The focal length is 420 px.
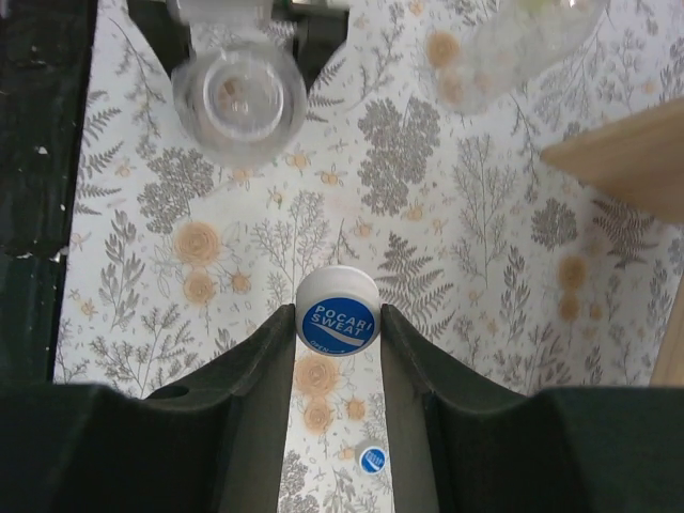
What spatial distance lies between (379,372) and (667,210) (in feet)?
1.242

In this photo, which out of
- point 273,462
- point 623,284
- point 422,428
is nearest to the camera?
point 422,428

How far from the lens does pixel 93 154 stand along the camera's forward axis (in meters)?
0.374

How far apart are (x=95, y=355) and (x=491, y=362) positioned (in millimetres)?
396

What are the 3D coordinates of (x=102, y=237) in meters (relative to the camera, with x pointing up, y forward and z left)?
(0.021, 0.376, 0.217)

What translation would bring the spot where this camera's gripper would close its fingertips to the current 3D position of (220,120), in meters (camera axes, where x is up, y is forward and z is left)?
(0.077, 0.022, 0.048)

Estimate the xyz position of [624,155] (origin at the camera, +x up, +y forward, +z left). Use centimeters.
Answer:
(10.1, 39.7, -27.0)

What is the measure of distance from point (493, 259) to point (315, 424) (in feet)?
0.843

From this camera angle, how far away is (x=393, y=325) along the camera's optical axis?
0.400 ft

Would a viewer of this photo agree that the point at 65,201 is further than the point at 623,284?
No

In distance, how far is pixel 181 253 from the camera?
39.1cm

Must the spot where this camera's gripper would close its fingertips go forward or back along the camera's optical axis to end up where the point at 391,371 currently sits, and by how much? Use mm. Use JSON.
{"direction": "back", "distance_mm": 33}

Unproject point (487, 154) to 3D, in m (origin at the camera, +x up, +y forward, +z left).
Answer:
(0.117, 0.458, -0.159)

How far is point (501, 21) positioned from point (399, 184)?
6.64 inches

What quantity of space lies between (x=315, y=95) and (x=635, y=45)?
40.0 centimetres

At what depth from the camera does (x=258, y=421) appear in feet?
0.273

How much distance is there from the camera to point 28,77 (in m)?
0.364

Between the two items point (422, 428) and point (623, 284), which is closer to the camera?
point (422, 428)

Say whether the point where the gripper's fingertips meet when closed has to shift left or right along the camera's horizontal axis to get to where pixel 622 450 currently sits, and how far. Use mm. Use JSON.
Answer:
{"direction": "right", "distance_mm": 22}

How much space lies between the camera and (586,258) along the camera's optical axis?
48.6cm

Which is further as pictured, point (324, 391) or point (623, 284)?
point (623, 284)

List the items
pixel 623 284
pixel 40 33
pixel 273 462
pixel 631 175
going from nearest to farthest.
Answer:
pixel 273 462
pixel 40 33
pixel 631 175
pixel 623 284

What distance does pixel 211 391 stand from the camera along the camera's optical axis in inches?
2.92

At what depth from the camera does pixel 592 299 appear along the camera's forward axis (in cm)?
48.8

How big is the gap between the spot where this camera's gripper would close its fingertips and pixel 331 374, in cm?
28.8

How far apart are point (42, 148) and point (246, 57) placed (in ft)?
1.004

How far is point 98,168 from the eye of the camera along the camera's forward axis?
1.230 feet
